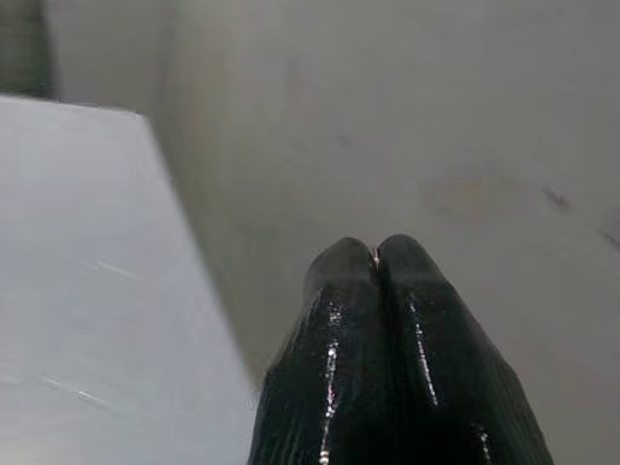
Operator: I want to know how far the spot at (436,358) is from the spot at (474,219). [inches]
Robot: approx. 12.9 in
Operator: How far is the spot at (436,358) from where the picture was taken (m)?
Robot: approx. 0.063 m
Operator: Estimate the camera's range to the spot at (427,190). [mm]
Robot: approx. 427 mm
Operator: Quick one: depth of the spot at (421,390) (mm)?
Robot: approx. 61 mm
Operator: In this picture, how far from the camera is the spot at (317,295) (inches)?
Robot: approx. 2.9 in
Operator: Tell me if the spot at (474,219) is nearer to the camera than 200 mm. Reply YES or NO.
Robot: NO
